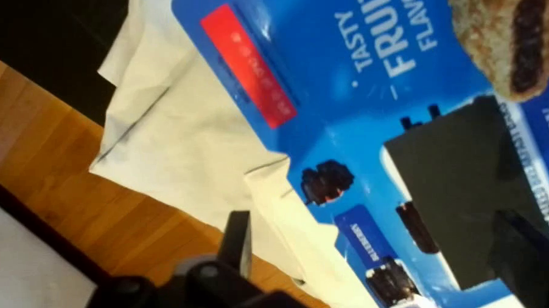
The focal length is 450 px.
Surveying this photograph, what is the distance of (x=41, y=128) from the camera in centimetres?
136.5

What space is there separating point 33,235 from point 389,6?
5.295 feet

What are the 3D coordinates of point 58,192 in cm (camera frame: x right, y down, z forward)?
(-71.1, 12.7, 149.1)

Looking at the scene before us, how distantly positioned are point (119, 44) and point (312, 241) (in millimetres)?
162

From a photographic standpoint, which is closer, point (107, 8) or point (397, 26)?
point (397, 26)

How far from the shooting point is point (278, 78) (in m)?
0.19

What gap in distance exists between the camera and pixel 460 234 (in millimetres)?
211

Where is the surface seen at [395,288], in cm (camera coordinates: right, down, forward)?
(6.4, 7.1, 23.0)

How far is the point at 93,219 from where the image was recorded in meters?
1.52

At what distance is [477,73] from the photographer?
0.18 m

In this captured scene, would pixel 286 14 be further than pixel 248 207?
No

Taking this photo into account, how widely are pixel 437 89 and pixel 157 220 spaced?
137.5 centimetres

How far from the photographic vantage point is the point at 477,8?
6.42 inches

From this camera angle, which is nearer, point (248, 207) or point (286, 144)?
point (286, 144)

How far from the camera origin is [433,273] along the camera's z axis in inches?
8.76

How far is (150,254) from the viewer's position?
1.55 metres

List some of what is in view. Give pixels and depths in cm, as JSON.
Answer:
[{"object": "creased white sheet", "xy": [170, 126], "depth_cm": 26.1}]

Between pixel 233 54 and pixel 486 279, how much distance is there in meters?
0.17
